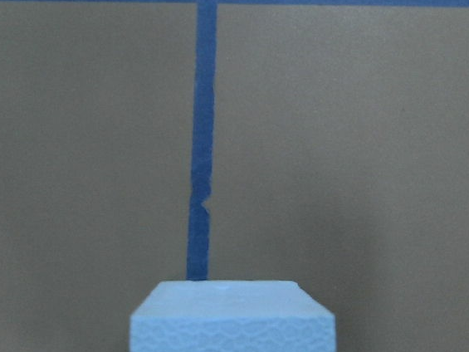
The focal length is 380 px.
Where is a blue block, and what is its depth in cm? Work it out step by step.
Location: (192, 324)
Endpoints: (130, 325), (334, 325)
Size in pixels = 334 − 130 = 204 px
Actual size ≈ 5.9 cm
Depth = focal length × actual size / size in pixels = 380 × 5.9 / 204 = 11.0 cm
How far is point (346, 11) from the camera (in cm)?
18.8
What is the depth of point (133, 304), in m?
0.176
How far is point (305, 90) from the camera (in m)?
0.184
